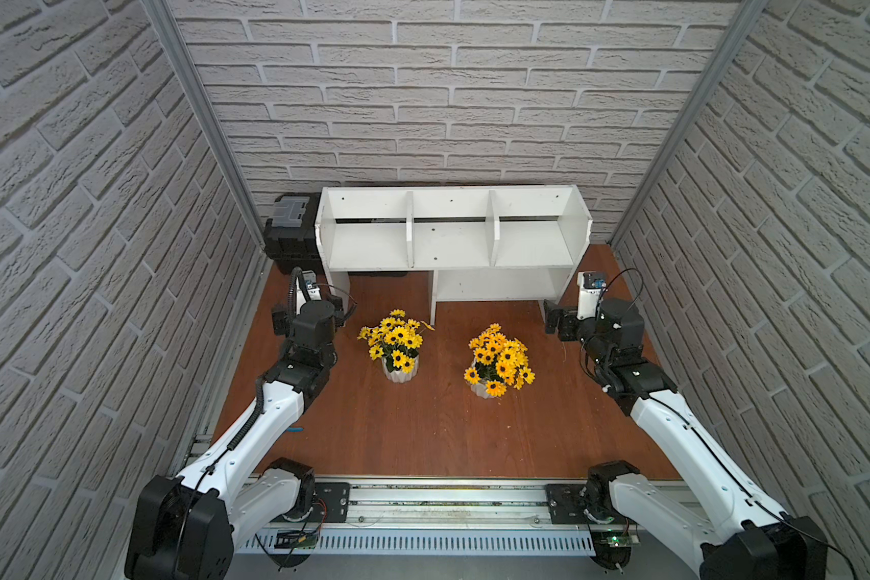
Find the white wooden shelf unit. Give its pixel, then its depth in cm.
(479, 241), 89.4 cm
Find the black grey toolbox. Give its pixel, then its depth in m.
(290, 236), 1.026 m
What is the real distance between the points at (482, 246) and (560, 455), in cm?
50.7
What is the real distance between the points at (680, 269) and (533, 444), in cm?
59.2
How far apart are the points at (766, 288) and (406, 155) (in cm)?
86.6
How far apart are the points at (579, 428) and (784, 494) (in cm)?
35.9
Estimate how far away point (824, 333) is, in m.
0.615
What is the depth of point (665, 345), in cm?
102.1
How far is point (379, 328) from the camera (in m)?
0.842
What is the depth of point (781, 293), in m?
0.688
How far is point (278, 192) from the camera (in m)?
1.140
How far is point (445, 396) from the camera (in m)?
0.905
